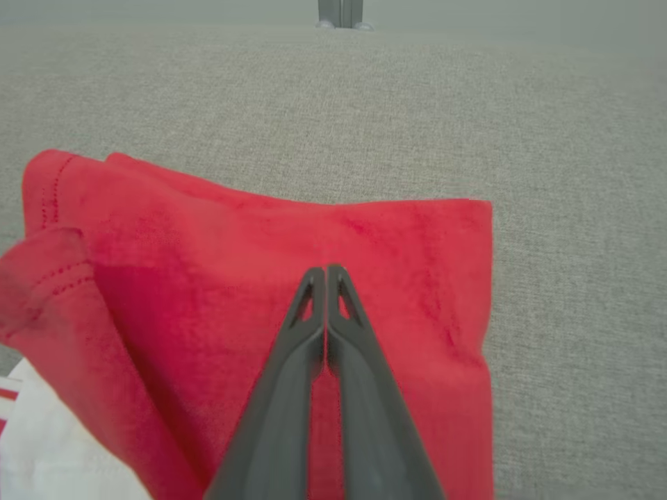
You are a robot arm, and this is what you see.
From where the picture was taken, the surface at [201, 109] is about 23.7 cm away.
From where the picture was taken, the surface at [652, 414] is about 14.4 cm away.
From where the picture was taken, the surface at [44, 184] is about 14.0 cm away.
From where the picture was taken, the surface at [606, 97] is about 25.3 cm away.
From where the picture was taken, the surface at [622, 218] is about 19.1 cm away.
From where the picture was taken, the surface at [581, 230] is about 18.7 cm away.
